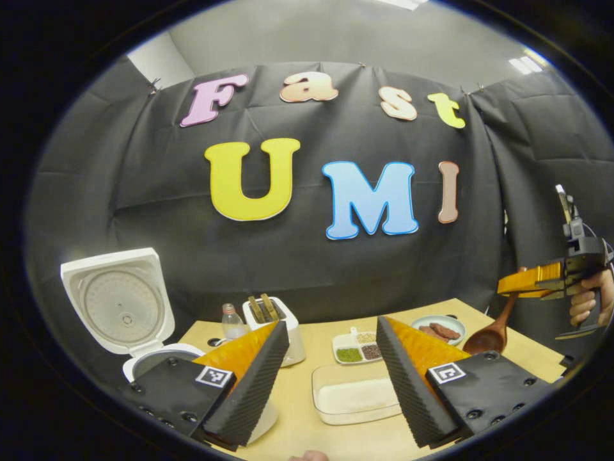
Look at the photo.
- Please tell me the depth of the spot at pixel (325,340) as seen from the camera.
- Around 24.7 in.
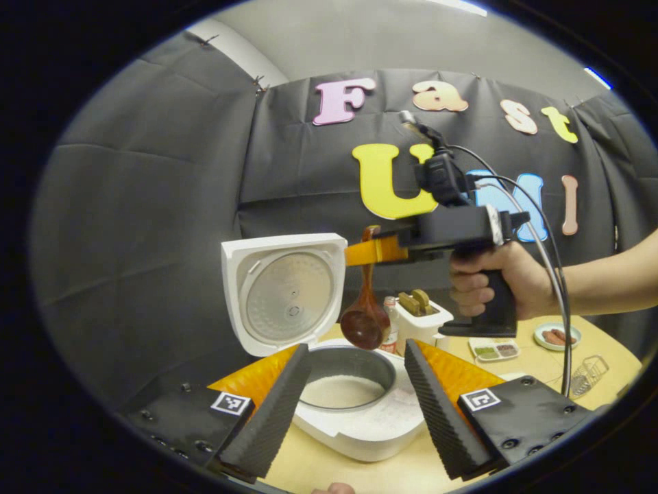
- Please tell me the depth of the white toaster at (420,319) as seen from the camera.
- Around 21.2 in.
